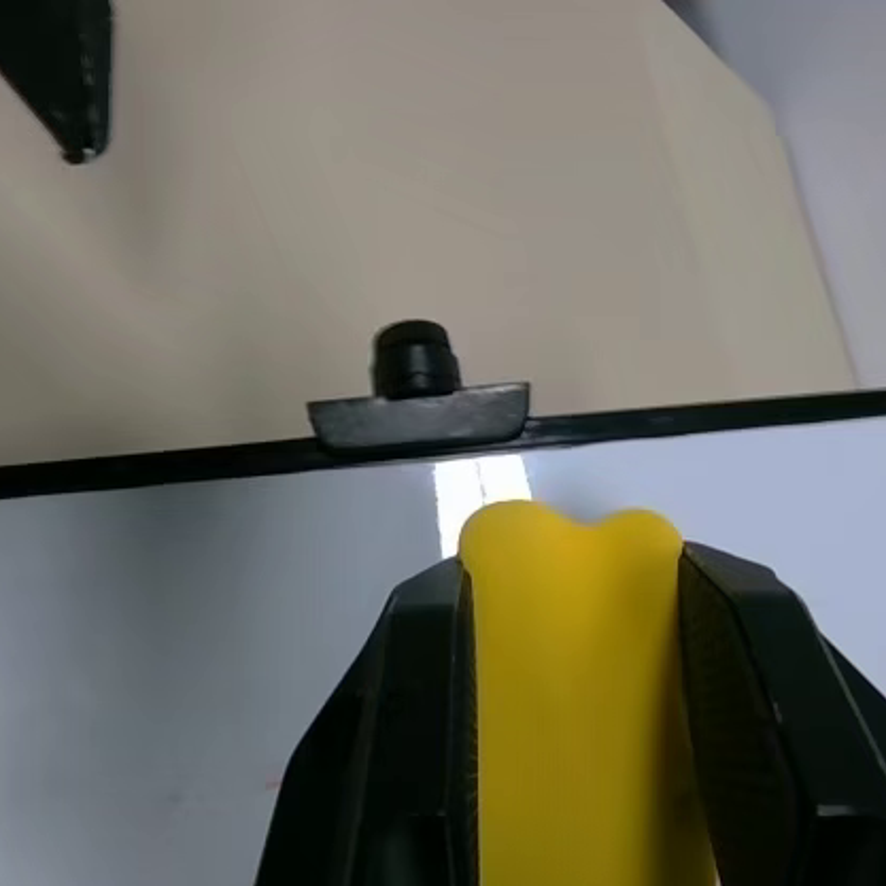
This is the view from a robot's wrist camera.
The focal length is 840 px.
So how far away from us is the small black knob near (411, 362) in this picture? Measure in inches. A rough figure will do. 4 inches
